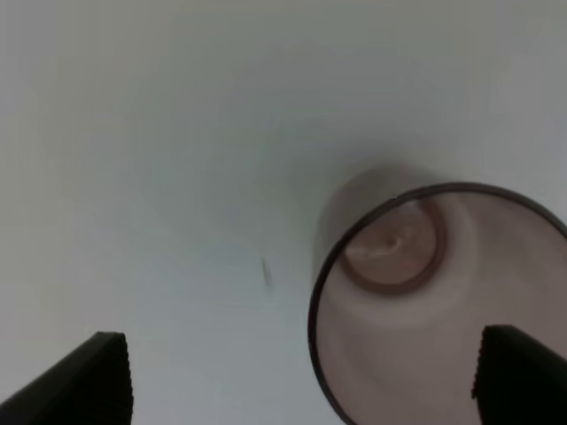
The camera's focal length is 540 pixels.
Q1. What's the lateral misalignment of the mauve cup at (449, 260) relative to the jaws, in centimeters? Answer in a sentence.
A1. Lining my fingers up with the mauve cup at (449, 260) takes a sideways move of 6.6 cm right.

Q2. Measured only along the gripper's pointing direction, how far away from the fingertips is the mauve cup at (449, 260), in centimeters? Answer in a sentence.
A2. Depth-wise, along the approach, the mauve cup at (449, 260) lies in front of the fingers by 10.2 cm.

